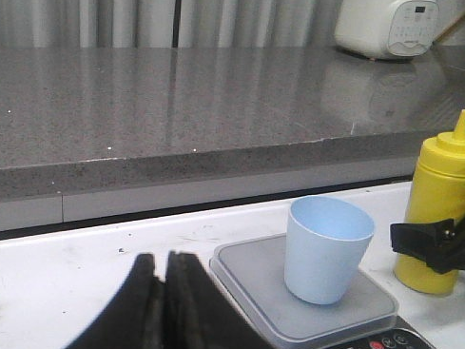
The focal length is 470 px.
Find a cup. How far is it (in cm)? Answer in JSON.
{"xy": [325, 275], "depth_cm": 41.7}
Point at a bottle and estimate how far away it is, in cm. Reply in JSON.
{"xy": [441, 184], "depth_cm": 47.5}
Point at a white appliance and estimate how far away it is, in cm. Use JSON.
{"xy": [389, 13], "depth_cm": 113.0}
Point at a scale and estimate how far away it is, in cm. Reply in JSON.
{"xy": [353, 343], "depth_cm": 42.2}
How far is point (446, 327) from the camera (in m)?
0.480
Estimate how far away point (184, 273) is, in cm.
10.7
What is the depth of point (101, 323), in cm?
8.6
